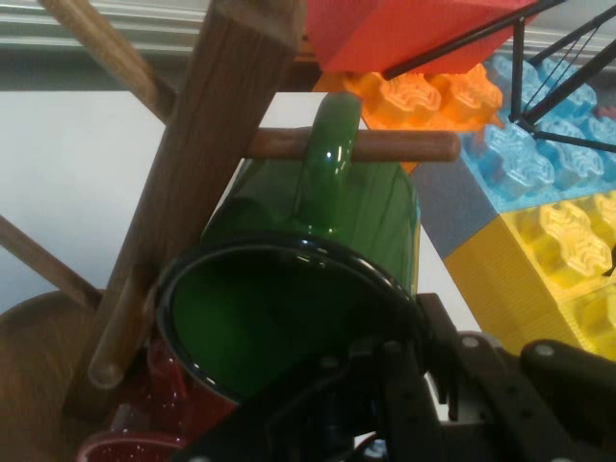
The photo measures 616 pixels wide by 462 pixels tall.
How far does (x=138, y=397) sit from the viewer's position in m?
0.301

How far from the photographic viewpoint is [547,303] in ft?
2.760

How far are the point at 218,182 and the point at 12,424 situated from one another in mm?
243

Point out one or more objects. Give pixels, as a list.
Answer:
- wooden mug rack (207, 164)
- green mug (299, 290)

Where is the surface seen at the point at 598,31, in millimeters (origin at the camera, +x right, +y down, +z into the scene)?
(623, -429, 1265)

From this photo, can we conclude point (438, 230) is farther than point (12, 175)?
Yes

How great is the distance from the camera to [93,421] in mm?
343

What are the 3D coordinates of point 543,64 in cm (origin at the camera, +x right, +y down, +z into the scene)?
(48.4, -34.4, 121.4)

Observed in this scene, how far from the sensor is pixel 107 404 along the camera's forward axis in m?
0.323

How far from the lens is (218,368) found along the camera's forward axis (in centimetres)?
19.3

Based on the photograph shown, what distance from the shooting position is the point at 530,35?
1192mm

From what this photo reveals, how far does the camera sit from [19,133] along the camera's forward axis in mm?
449

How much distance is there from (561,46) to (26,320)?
114.2cm

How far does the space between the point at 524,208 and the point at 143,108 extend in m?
0.622

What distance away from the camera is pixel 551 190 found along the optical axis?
96.3cm

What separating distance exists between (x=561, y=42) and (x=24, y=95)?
1.051 metres

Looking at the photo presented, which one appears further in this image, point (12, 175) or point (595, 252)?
point (595, 252)

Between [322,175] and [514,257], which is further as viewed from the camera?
[514,257]
